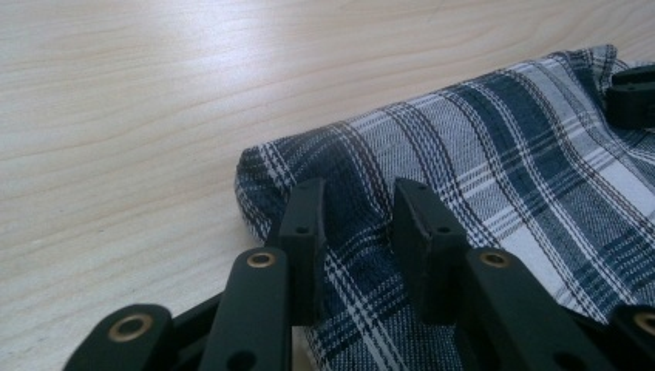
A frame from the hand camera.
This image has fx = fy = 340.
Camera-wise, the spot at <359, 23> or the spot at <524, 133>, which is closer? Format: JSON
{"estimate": "spot at <524, 133>"}

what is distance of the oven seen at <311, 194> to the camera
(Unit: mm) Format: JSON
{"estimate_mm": null}

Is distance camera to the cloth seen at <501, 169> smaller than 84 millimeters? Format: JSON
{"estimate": false}

